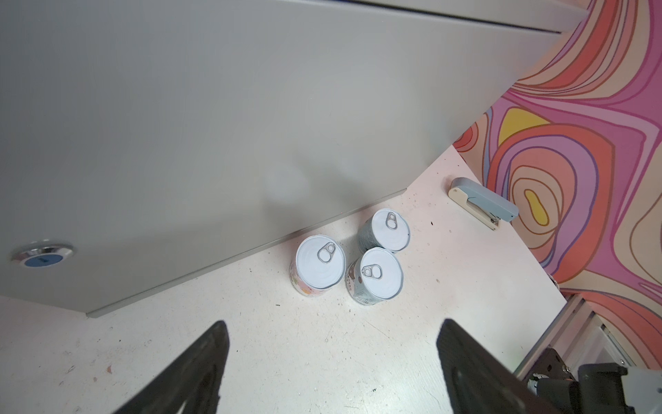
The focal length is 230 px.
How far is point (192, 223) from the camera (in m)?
0.209
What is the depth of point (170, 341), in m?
0.286
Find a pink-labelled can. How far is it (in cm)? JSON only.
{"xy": [318, 263], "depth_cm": 33.0}
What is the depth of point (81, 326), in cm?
26.8
